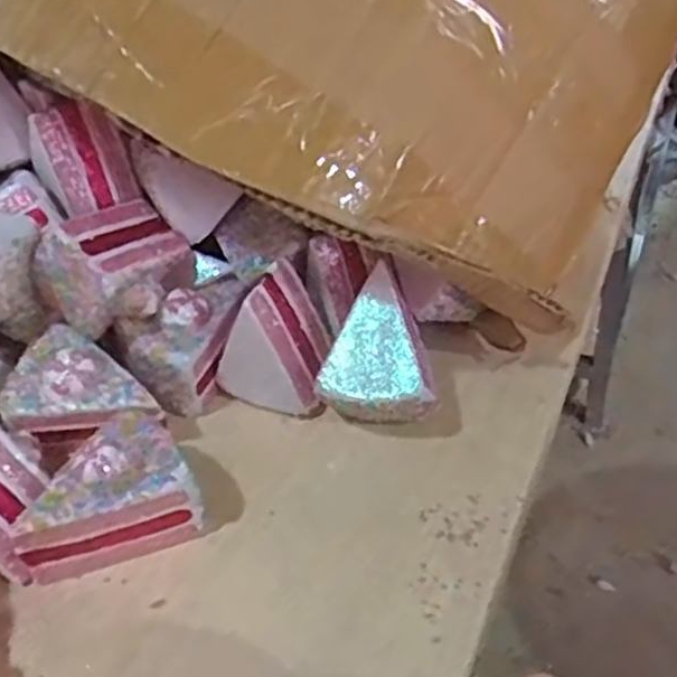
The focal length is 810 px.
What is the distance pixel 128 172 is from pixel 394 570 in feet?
1.009

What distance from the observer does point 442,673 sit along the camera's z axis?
39.0cm

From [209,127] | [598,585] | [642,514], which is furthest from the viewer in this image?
[642,514]

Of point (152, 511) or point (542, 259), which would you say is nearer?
point (152, 511)

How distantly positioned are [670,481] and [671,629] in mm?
407

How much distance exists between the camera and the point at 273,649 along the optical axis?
0.406m

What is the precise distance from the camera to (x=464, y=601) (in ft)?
1.375

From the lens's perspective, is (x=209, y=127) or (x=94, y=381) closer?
(x=209, y=127)

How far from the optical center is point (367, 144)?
1.392ft

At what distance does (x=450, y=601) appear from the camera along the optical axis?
41.8 centimetres

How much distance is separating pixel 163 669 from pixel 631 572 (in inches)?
48.00

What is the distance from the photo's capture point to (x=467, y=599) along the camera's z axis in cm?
42.0

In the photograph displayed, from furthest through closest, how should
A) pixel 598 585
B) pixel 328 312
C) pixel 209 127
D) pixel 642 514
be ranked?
1. pixel 642 514
2. pixel 598 585
3. pixel 328 312
4. pixel 209 127

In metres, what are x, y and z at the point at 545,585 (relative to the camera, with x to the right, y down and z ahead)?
(0.354, 0.422, 1.395)

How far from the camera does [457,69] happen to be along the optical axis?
44.5 centimetres

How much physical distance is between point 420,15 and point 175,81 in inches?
5.34

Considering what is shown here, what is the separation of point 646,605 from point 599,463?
1.182 feet

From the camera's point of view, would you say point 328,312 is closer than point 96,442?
No

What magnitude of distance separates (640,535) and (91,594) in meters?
1.306

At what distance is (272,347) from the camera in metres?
0.484

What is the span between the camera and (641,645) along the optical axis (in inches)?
52.97

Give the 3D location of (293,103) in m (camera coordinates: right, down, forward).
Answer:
(-0.023, -0.122, 0.417)

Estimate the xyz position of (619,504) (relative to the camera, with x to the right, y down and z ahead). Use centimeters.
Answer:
(55.4, 32.6, 159.6)
